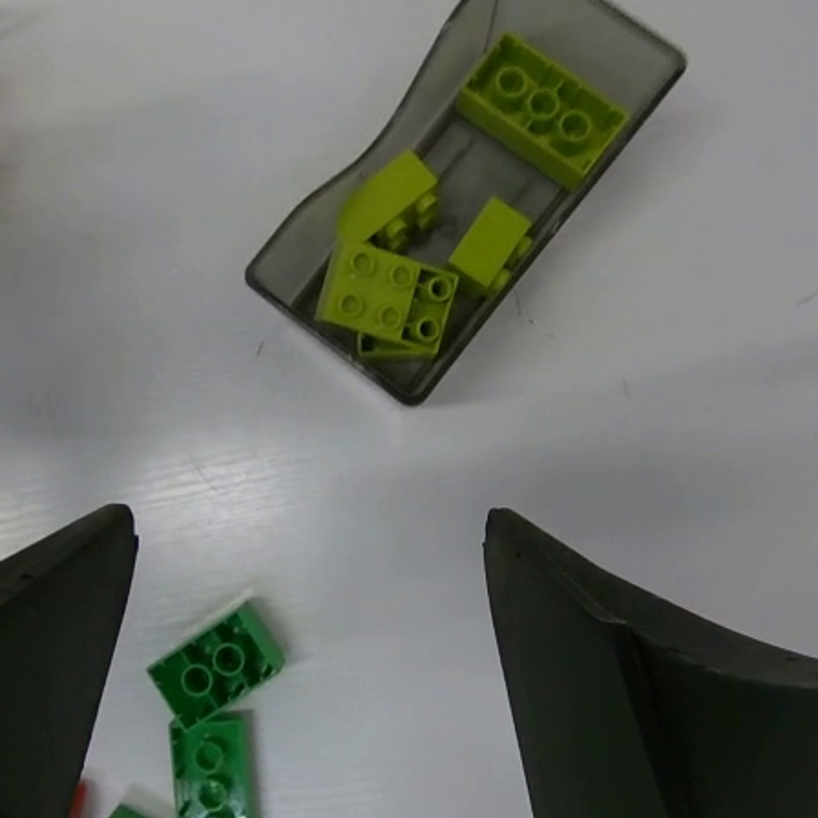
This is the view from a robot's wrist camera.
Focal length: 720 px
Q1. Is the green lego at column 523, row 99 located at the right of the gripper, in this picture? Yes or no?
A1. Yes

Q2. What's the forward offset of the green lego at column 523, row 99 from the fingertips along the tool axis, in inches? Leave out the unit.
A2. 8.6

